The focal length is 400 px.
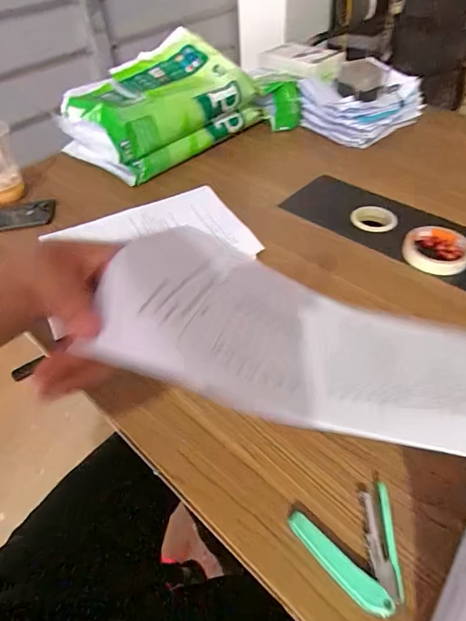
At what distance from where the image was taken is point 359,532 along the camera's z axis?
0.34 meters

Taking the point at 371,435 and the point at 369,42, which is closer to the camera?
the point at 371,435

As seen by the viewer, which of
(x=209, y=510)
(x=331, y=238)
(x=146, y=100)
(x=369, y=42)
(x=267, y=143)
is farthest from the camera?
(x=369, y=42)

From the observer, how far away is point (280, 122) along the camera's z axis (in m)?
0.86

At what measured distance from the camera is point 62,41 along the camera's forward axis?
117.5 cm

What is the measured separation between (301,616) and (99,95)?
802 mm

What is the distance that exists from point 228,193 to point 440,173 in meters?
0.39

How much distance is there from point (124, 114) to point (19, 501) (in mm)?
1052

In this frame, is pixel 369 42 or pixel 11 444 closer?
pixel 11 444

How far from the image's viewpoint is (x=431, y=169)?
0.73 m

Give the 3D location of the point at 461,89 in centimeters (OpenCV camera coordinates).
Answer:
(76.3, -74.0, 129.1)

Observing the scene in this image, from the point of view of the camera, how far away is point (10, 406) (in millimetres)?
1254

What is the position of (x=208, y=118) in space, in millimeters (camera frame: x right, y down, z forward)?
(-47, -372, 760)

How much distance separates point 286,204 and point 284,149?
19.0 centimetres

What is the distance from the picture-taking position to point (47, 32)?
3.784 feet

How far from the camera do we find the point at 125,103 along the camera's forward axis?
2.317 ft

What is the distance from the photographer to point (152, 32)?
1297 mm

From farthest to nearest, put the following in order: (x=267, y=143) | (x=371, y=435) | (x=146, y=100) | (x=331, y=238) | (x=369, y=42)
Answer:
1. (x=369, y=42)
2. (x=267, y=143)
3. (x=146, y=100)
4. (x=331, y=238)
5. (x=371, y=435)

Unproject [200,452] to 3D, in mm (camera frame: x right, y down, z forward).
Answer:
(-32, 142, 402)

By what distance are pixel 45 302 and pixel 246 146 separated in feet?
2.33

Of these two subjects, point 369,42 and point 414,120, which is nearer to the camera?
point 414,120

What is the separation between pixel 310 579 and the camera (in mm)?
330

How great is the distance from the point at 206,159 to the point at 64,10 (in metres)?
0.76
